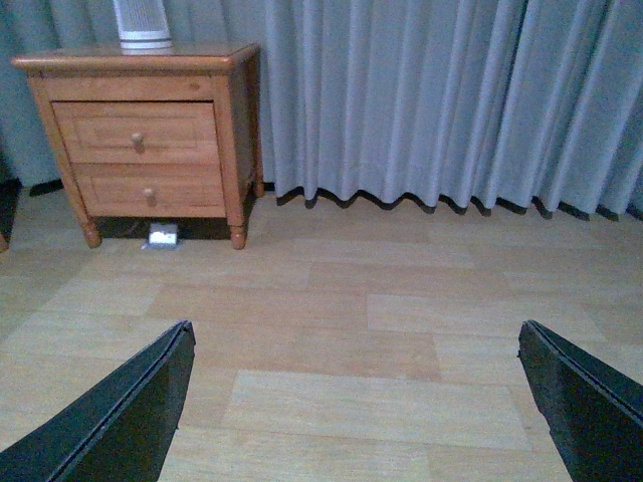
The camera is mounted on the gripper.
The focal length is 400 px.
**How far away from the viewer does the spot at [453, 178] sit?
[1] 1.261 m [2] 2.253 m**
[1]

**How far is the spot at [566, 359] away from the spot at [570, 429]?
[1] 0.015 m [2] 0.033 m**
[1]

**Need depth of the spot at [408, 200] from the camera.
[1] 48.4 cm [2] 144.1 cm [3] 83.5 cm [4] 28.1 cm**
[2]

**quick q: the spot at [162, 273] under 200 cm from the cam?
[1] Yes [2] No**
[1]

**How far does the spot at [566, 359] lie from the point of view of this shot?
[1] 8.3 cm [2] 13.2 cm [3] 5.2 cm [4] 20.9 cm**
[1]

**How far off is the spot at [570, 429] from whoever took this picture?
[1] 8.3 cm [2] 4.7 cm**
[1]

